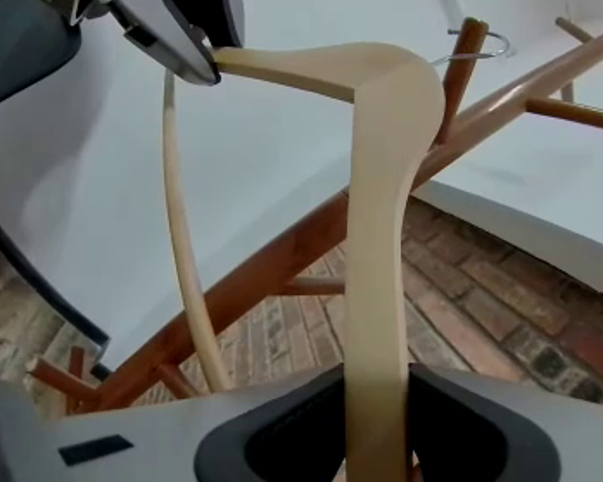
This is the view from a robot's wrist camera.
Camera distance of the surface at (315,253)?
18.8 cm
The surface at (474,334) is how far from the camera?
32.0 cm
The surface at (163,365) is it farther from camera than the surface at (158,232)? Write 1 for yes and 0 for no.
0
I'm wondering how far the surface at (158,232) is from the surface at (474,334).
91.6 cm
